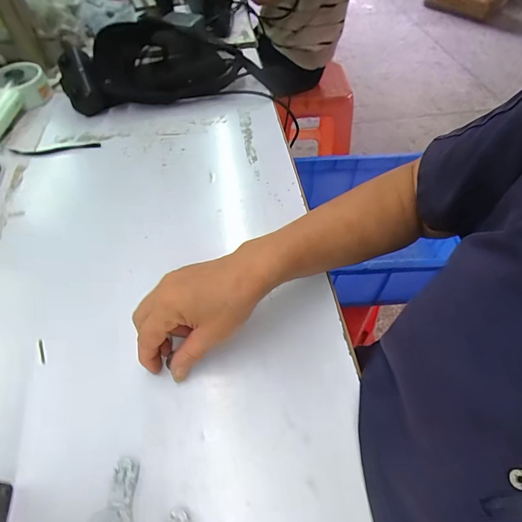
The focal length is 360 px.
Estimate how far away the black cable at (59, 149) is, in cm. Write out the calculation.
Opposite edges: (10, 153), (101, 146)
Real size ≈ 13.0 cm
Size in pixels = √((101 - 10)² + (153 - 146)²) = 91 px
Distance from the camera = focal length · real size / size in pixels = 360 · 13.0 / 91 = 51.4 cm
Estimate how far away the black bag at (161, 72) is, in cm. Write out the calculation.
Opposite edges: (61, 78), (234, 50)
Real size ≈ 29.2 cm
Size in pixels = √((234 - 61)² + (78 - 50)²) = 175 px
Distance from the camera = focal length · real size / size in pixels = 360 · 29.2 / 175 = 60.1 cm
